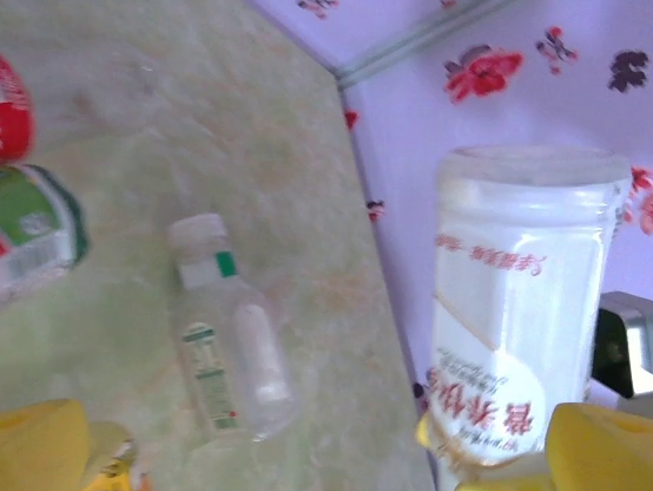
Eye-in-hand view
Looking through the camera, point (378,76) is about 0.812 m away.
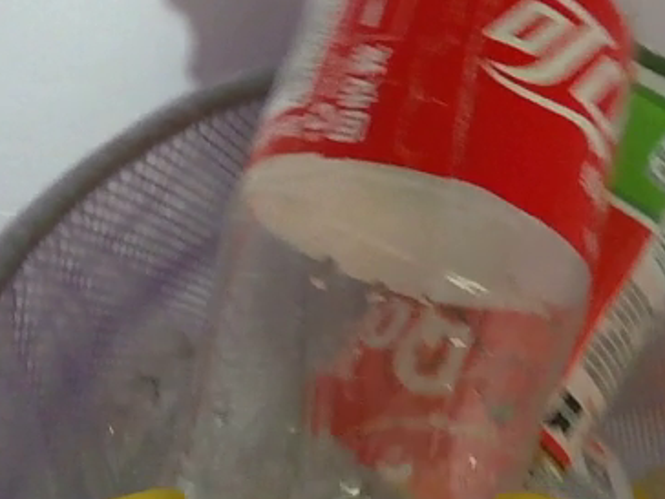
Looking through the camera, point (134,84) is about 0.235 m away.
